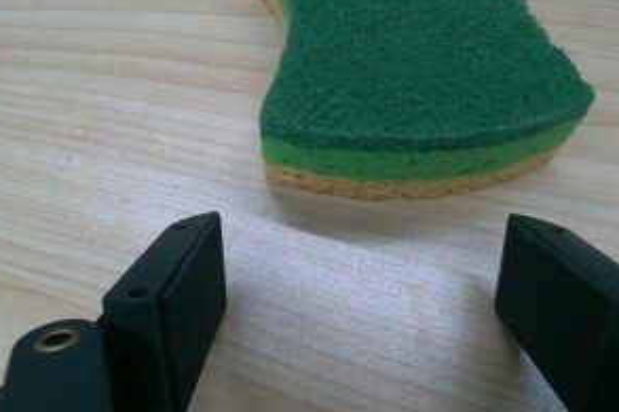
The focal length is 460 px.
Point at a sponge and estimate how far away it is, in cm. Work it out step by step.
Position in the image: (429, 98)
Edges: (271, 87), (588, 87)
Size in pixels = 588 - 271 = 317 px
Physical size ~ 7.2 cm
Distance from the camera = focal length * physical size / size in pixels = 460 * 7.2 / 317 = 10.4 cm
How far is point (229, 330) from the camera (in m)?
0.104
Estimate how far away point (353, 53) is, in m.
0.107
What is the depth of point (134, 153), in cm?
12.7
